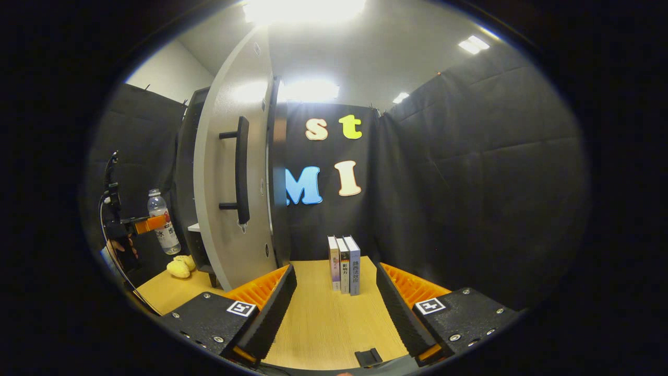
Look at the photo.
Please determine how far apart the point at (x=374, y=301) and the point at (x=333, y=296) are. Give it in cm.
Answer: 17.2cm
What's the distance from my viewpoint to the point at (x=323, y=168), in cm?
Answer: 124.7cm
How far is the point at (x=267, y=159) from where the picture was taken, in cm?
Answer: 49.7cm
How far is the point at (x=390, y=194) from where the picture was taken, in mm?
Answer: 1142mm
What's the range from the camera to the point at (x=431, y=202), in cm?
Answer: 81.7cm
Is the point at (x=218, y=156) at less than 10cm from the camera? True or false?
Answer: false
